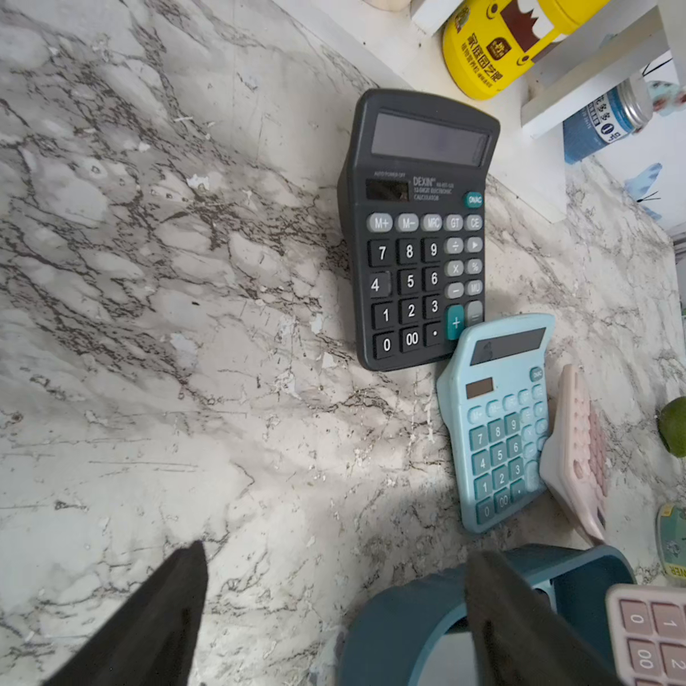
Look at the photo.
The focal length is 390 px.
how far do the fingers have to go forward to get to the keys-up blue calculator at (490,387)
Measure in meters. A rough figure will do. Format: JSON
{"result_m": 0.18}
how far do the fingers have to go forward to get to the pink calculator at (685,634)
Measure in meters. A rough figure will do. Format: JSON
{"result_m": 0.07}
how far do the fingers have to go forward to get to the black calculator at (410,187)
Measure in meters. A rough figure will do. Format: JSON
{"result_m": 0.19}
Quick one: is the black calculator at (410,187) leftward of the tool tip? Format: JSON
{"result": false}
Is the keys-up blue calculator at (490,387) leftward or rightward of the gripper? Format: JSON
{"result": "right"}
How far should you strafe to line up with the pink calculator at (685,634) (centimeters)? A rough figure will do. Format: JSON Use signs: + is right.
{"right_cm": 20}
